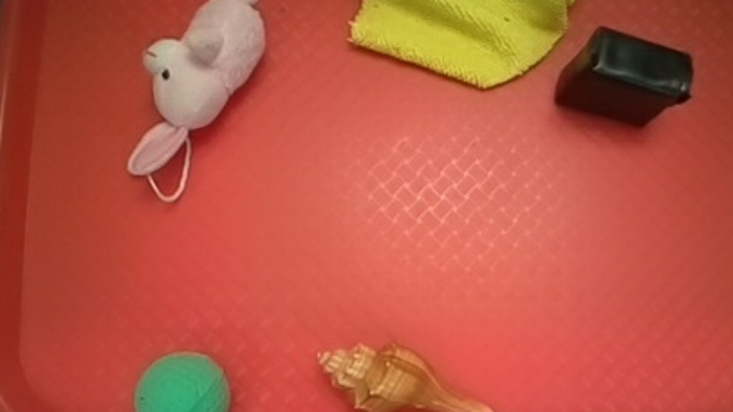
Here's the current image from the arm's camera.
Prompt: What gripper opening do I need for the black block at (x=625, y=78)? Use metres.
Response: 0.055 metres

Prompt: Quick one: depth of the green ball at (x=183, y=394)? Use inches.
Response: 9.6 inches

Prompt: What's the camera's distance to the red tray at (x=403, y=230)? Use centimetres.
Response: 29.2 centimetres

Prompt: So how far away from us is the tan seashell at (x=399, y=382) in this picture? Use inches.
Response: 10.1 inches

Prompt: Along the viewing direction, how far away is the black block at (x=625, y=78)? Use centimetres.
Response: 26.2 centimetres

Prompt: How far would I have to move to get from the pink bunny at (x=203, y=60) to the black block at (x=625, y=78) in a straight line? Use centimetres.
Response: 18.9 centimetres

